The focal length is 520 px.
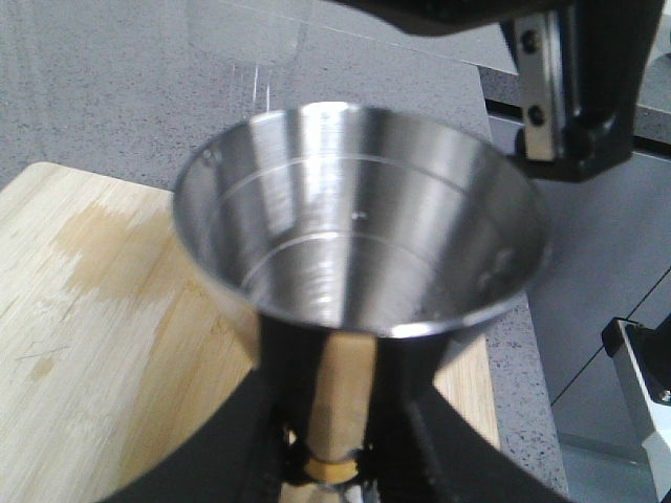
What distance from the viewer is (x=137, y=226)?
29.4 cm

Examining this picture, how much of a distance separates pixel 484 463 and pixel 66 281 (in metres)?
0.24

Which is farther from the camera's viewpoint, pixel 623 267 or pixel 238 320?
pixel 623 267

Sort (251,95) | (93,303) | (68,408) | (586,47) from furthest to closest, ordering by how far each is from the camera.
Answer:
(251,95)
(93,303)
(68,408)
(586,47)

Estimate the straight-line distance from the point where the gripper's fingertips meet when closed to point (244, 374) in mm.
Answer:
29

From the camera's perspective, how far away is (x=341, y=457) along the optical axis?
3.55 inches

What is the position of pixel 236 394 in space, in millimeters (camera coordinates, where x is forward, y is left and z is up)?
(87, 17, -27)

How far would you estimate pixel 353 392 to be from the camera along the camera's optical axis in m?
0.07

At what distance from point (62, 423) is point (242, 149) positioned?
173mm

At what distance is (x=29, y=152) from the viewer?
0.35m

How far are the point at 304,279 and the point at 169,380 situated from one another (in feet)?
0.47

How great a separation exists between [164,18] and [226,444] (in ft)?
1.92

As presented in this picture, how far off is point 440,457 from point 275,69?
500 millimetres

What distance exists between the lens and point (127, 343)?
23.7 centimetres

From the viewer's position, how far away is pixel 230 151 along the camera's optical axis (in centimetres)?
8.5

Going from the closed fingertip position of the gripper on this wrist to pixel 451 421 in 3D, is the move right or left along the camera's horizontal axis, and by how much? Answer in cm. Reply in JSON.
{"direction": "right", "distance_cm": 1.9}

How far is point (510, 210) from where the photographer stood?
82mm

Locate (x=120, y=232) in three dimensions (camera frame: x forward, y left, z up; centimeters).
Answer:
(28.7, 11.9, -0.1)

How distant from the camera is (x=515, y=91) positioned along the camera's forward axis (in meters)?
0.68

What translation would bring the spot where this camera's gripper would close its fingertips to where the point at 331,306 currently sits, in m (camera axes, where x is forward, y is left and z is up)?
(0.003, 0.001, 0.015)

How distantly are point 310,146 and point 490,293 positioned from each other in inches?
1.60

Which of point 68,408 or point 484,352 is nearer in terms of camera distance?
point 68,408

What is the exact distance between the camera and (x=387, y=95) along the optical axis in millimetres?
537

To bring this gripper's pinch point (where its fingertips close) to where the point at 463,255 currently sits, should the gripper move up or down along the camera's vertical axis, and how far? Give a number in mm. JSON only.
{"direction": "up", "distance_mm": 29}

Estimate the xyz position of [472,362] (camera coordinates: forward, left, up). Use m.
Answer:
(0.270, -0.071, -0.068)

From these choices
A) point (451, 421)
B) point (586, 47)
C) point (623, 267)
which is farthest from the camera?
point (623, 267)

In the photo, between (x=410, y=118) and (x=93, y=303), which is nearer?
(x=410, y=118)
